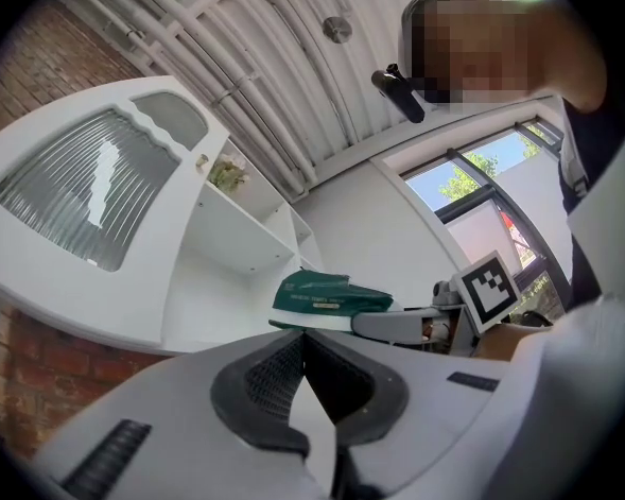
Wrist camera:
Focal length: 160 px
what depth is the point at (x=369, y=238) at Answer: 119.2 centimetres
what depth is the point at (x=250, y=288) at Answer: 62.8 centimetres
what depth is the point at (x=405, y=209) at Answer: 115.3 centimetres
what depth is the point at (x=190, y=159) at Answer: 25.2 centimetres
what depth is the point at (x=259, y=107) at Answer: 82.5 centimetres
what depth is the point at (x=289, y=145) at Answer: 110.0 centimetres
